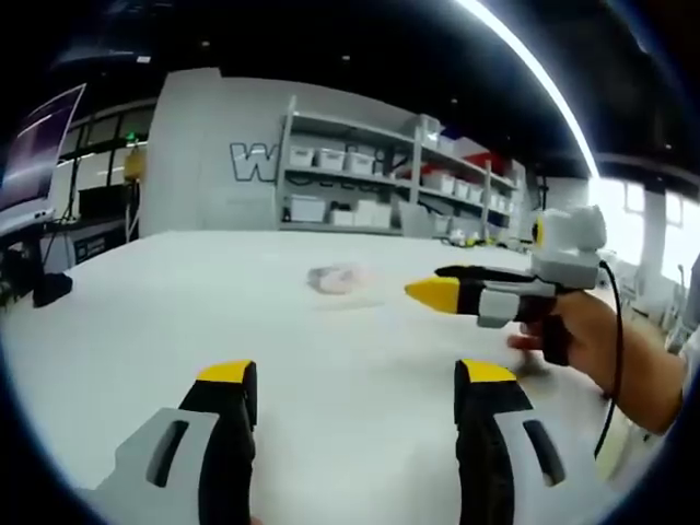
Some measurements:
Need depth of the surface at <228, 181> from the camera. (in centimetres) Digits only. 228.3
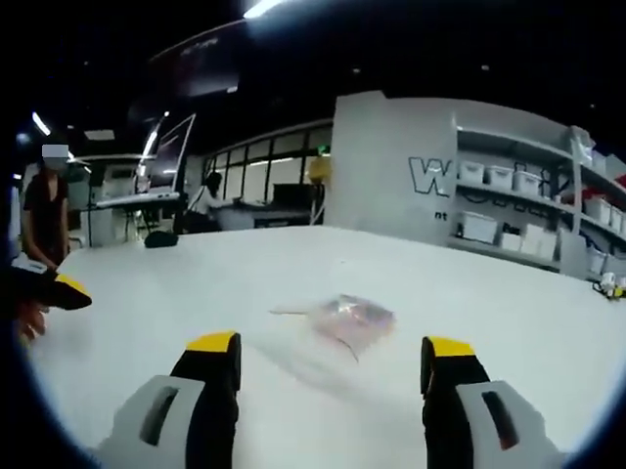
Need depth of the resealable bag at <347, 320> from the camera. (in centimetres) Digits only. 19.3
